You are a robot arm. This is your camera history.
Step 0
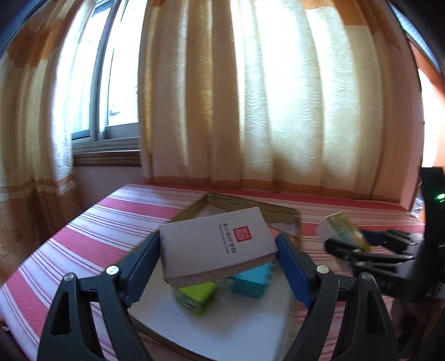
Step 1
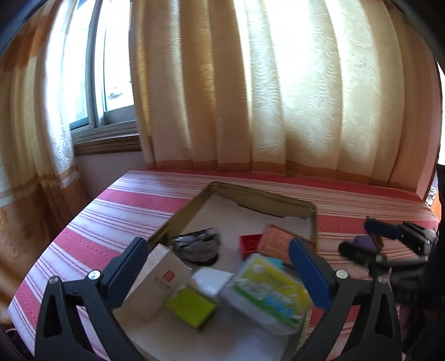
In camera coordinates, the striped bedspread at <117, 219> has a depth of 11.8 inches.
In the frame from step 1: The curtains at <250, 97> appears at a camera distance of 13.9 inches.
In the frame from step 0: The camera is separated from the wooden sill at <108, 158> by 22.8 inches.
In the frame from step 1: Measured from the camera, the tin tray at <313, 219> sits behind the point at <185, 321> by 4.5 inches.
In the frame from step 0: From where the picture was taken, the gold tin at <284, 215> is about 12.3 inches away.
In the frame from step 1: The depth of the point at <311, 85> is 12.1 inches.
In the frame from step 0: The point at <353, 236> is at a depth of 5.9 inches.
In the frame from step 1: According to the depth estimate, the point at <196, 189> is 15.8 inches from the camera.
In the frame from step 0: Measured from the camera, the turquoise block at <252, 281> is 6.6 inches away.
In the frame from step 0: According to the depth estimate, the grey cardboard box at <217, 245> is 4.2 inches from the camera.
